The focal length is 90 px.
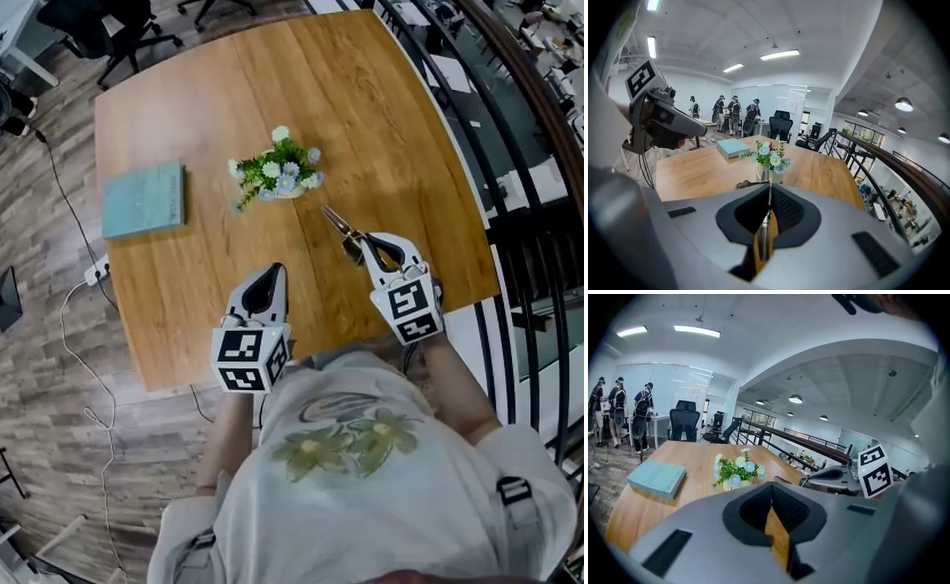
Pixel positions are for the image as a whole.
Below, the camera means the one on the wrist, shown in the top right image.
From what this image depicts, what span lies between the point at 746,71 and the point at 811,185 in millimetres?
4886

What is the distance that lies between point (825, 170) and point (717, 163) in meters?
0.640

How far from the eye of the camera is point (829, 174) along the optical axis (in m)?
0.428

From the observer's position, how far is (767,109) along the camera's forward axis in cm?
332.4

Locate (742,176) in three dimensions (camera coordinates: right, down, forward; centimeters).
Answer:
(-14.2, 15.9, 37.9)

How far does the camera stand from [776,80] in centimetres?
289.4

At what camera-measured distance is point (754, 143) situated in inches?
27.95

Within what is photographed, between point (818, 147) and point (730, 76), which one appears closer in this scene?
point (818, 147)

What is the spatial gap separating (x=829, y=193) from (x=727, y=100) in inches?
213.58

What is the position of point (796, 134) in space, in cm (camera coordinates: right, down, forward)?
(90.6, -34.0, 303.4)

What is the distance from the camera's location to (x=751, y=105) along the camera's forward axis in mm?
2467

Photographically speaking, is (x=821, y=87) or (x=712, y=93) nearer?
(x=821, y=87)

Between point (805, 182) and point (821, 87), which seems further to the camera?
point (821, 87)

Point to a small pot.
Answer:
(777, 177)

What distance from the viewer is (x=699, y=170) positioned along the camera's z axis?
1.107ft

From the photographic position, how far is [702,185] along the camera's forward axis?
0.274 m

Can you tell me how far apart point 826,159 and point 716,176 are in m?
0.774

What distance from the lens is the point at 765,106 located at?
334.5 cm
